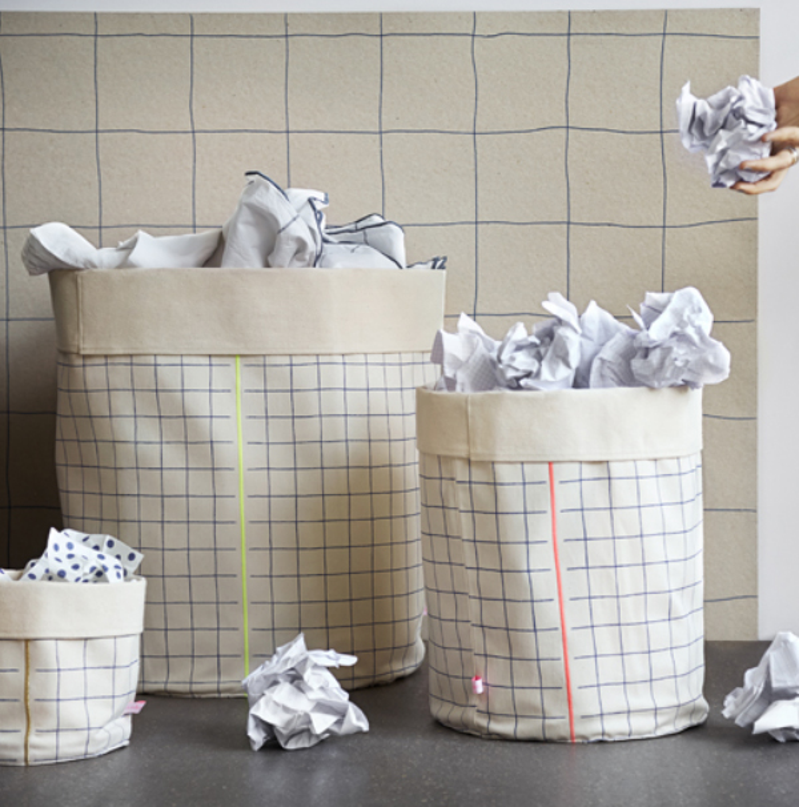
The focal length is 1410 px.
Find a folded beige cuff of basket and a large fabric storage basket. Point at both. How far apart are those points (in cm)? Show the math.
Folded beige cuff of basket: at (247, 312), depth ≈ 141.5 cm
Large fabric storage basket: at (251, 457), depth ≈ 142.7 cm
Gap across the image ≈ 14.6 cm
Depth gap = 142.7 - 141.5 = 1.2 cm
Distance = sqrt(gap across the image^2 + depth gap^2) = sqrt(14.6^2 + 1.2^2) = 14.6 cm
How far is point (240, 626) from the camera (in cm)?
143.7
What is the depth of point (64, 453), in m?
1.46
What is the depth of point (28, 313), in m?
1.65
